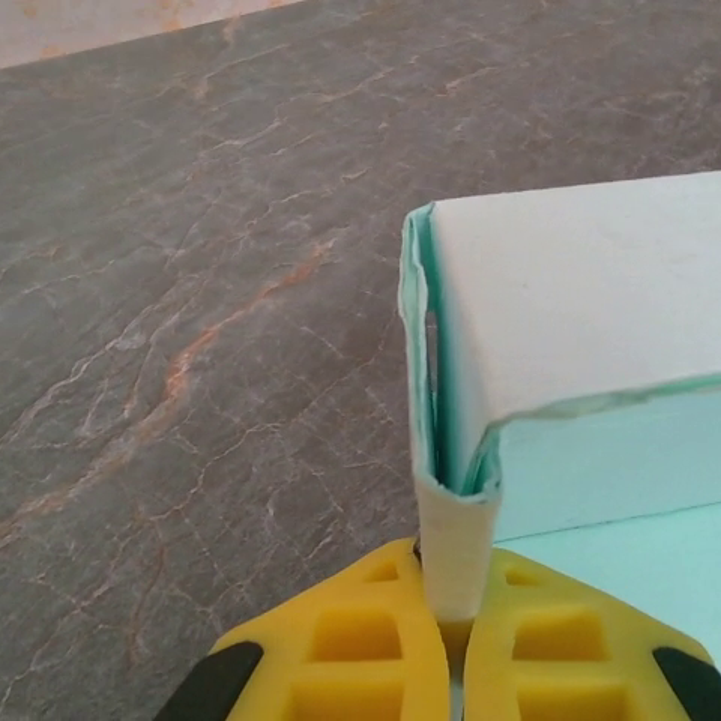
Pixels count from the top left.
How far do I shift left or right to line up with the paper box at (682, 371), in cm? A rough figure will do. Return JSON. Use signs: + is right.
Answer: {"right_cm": 2}
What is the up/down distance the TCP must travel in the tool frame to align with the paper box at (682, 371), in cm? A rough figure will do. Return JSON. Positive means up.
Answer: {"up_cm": 5}
